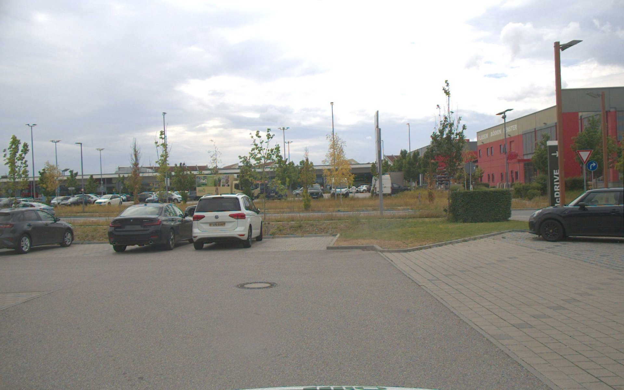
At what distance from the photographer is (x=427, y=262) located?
11.3 m

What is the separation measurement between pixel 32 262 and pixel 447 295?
11.8 m

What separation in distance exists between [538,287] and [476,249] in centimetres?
512

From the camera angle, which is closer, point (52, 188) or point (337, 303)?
point (337, 303)

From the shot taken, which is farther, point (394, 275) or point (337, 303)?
point (394, 275)

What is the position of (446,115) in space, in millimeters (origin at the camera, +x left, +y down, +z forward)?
(-5978, -3360, 24204)

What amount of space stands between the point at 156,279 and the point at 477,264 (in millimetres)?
6426

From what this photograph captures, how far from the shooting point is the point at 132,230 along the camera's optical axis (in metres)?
15.8

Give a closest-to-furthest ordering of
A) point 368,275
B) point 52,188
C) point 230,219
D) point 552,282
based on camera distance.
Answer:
point 552,282, point 368,275, point 230,219, point 52,188

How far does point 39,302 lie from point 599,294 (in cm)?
826

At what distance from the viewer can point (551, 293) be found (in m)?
7.72

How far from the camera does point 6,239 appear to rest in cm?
1660

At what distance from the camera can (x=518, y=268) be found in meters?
10.1

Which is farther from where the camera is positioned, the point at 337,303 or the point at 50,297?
the point at 50,297

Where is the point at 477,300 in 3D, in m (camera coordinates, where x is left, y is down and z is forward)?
(-2.29, 1.47, 7.48)

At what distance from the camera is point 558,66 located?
57.6 ft

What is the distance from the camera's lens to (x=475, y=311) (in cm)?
688

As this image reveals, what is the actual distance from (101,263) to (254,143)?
11.7 metres

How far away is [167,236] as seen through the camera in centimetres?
1597

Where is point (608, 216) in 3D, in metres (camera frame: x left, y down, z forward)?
(-7.88, 0.65, 14.22)

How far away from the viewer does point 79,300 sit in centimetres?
792

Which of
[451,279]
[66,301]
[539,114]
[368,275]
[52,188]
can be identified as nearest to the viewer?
[66,301]

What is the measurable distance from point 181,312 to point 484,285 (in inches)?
191
